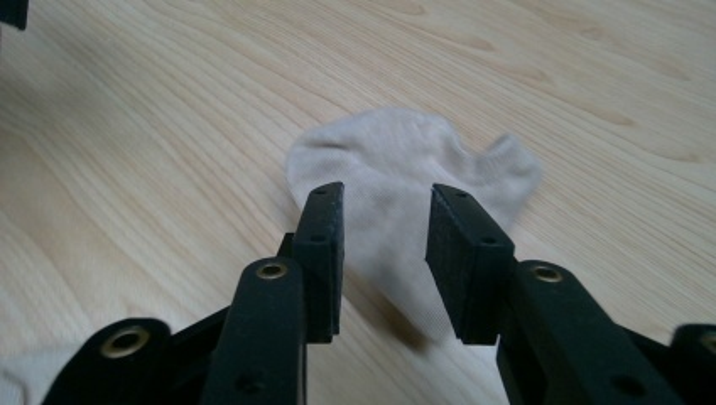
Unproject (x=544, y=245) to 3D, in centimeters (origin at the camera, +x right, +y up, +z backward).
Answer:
(7.8, -1.8, -15.2)

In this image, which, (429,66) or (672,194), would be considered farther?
(429,66)

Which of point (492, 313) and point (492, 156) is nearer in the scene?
point (492, 313)

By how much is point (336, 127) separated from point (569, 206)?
108mm

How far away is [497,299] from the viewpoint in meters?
0.075

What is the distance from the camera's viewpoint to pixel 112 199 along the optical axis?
15.5cm

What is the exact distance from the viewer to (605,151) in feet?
0.588

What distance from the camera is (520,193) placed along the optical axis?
142mm

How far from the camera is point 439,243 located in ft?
0.304

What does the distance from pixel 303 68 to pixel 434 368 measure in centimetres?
16.0

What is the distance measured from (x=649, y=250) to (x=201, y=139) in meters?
0.203

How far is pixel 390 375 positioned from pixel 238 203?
0.091 m

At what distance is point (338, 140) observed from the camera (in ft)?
0.480

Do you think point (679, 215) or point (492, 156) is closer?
point (492, 156)

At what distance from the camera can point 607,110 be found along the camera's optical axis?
0.193 metres

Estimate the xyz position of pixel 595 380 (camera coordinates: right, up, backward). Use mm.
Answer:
(31, -23, -47)

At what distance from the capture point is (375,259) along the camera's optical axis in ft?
0.423

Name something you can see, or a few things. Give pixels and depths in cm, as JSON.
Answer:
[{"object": "folded sock", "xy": [406, 178], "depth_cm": 14.1}]
